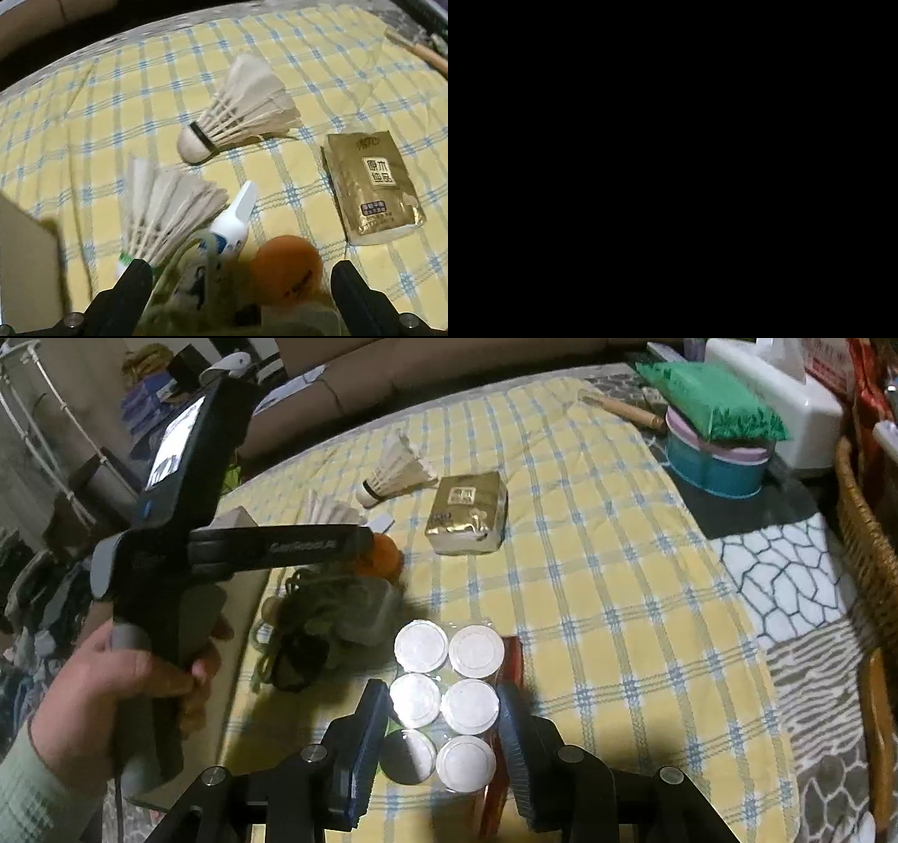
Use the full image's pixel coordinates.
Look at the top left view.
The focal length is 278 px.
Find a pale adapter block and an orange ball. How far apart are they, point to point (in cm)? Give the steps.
Pale adapter block: pixel (301, 323), depth ≈ 12.5 cm
Orange ball: pixel (285, 266), depth ≈ 13.1 cm
Difference in the image plane ≈ 3.1 cm
Depth difference = 13.1 − 12.5 = 0.6 cm
Straight-line distance = √(difference in the image plane² + depth difference²) = √(3.1² + 0.6²) = 3.2 cm
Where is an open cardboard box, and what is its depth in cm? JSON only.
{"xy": [17, 243], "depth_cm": 11.6}
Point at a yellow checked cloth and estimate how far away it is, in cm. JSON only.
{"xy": [445, 217], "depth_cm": 17.0}
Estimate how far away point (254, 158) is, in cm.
19.8
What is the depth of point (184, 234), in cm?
15.0
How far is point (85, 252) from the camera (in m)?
0.168
